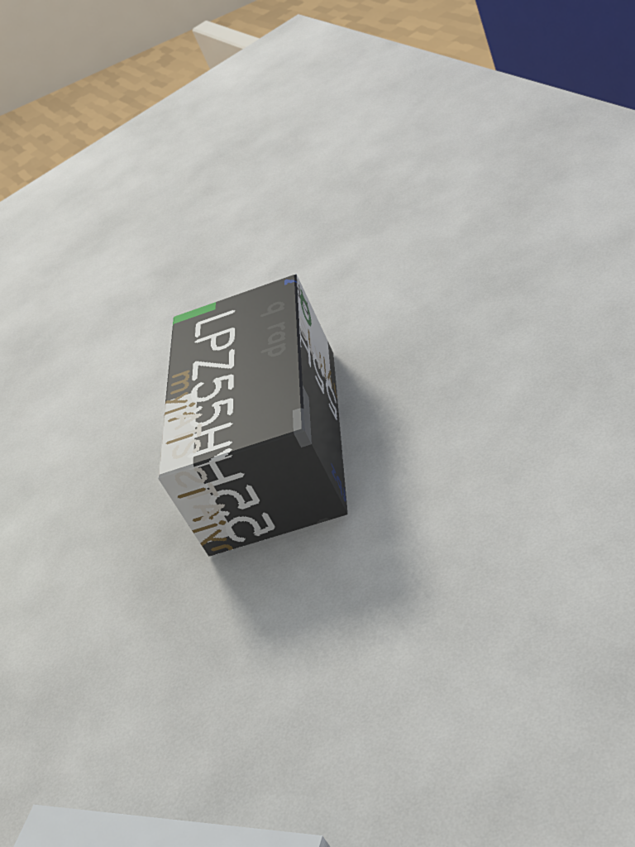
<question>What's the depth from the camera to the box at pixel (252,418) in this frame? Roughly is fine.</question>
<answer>36 centimeters, roughly.</answer>
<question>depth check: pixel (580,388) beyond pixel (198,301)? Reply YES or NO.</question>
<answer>NO</answer>
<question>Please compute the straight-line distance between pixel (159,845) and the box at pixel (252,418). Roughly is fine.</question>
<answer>~13 centimeters</answer>
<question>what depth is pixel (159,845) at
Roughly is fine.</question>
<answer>Looks like 30 centimeters.</answer>
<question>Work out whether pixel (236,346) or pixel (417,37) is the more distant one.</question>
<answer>That's pixel (417,37).</answer>
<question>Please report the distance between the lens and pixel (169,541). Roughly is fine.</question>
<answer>Maybe 40 centimeters.</answer>
